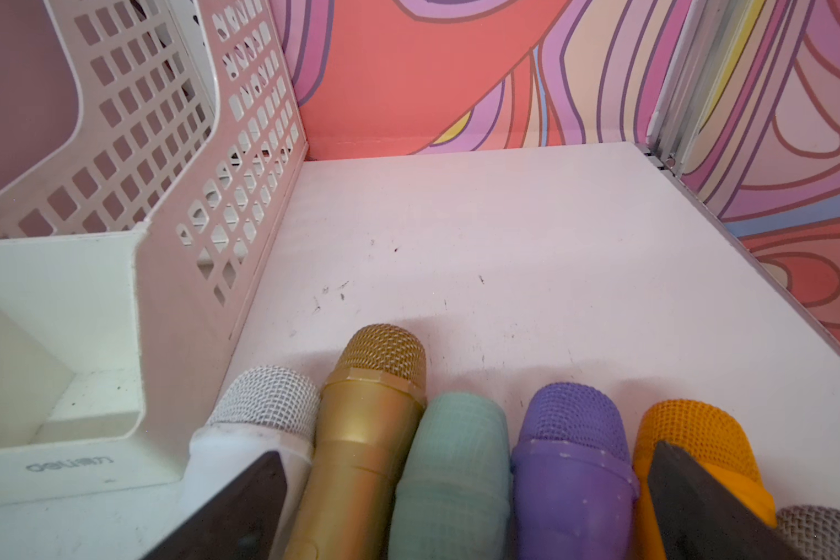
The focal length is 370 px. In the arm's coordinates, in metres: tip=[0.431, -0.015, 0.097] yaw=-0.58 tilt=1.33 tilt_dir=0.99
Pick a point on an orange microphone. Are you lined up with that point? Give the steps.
Orange microphone: at (689, 424)
Going straight down, the gripper lands at: (467, 527)
Gap right in the image ≈ 0.088 m
Gap up in the image ≈ 0.035 m
Image right, in the arm's axes = (cos(yaw), sin(yaw)) = (cos(-0.58), sin(-0.58)) = (0.836, -0.548)
Image up, in the arm's axes = (-sin(yaw), cos(yaw)) = (0.548, 0.836)
Move = gap right × image right + gap up × image up = 0.088 × (0.836, -0.548) + 0.035 × (0.548, 0.836) = (0.093, -0.019) m
Goal = tip + move = (0.431, -0.015) + (0.093, -0.019) = (0.524, -0.034) m
Distance to move = √(0.093² + (-0.019)²) = 0.095 m
Lined up (within 0.02 m)? 0.095 ≥ 0.02, so no
